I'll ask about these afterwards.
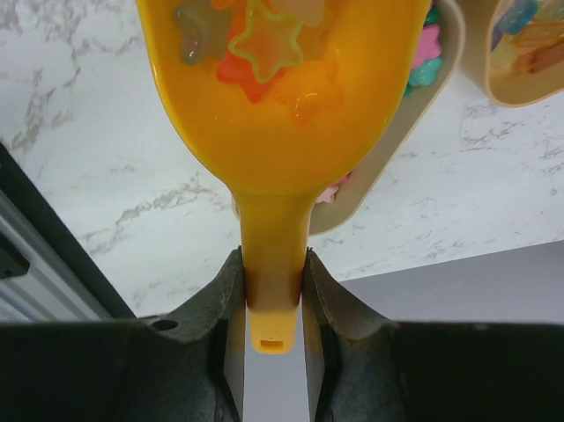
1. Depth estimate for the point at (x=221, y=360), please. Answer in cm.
7.3 cm.
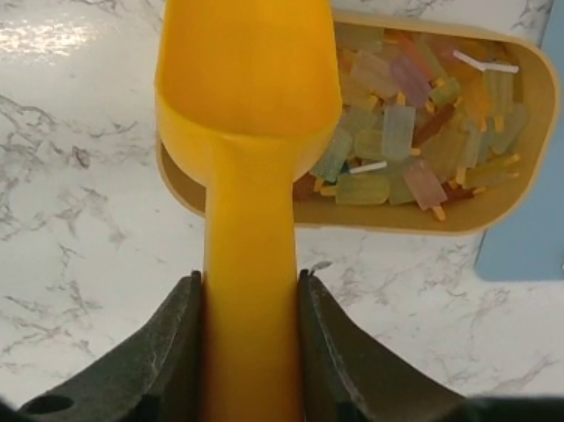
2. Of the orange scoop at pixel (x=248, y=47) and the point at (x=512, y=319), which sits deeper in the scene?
The point at (x=512, y=319).
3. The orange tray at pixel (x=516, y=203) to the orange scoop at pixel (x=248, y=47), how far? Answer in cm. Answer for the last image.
18.0 cm.
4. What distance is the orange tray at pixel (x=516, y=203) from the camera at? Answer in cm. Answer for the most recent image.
30.2 cm.
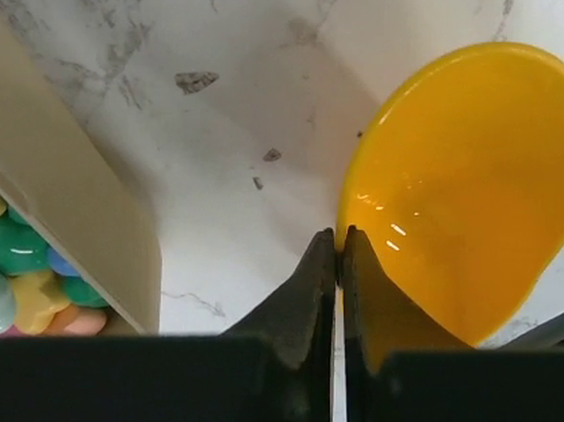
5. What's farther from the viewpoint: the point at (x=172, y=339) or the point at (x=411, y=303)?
The point at (x=411, y=303).
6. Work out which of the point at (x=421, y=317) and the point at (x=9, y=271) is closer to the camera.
The point at (x=421, y=317).
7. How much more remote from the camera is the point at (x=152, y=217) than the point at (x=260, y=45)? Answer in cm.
4.1 cm.
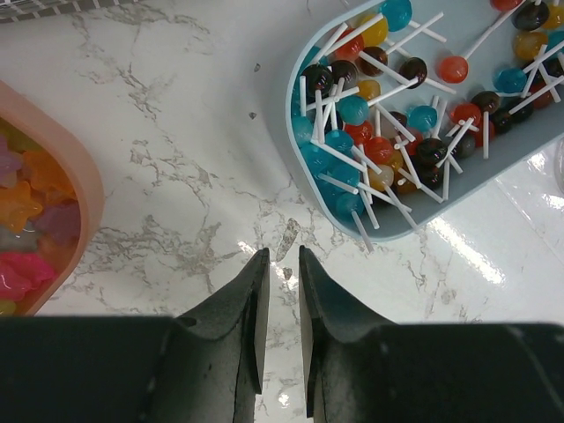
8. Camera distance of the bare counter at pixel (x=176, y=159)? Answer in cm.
17.0 cm.
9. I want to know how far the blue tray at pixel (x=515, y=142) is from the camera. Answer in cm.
19.1 cm.
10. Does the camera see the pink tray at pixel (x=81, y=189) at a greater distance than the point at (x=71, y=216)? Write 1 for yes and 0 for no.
0
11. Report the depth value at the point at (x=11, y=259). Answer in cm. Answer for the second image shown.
32.0 cm.
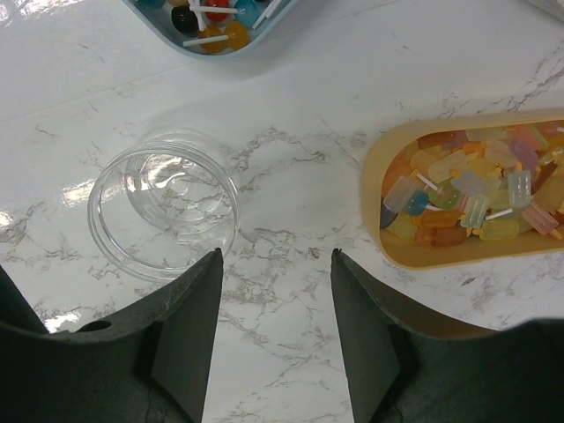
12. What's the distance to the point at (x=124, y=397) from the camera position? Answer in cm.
6.1 cm.
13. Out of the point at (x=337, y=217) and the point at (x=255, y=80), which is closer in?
The point at (x=255, y=80).
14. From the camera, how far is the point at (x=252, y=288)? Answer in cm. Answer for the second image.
13.3 cm.
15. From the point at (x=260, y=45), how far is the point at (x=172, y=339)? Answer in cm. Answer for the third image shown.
11.1 cm.
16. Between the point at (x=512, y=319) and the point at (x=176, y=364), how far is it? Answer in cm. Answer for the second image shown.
35.6 cm.
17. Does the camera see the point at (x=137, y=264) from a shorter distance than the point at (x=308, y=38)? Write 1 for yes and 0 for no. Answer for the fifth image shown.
0
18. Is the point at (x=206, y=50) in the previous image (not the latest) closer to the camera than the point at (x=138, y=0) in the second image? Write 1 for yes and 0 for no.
1
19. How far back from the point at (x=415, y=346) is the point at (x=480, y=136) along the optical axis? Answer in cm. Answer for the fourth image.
16.4 cm.
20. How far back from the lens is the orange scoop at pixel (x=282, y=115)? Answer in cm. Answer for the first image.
9.3 cm.
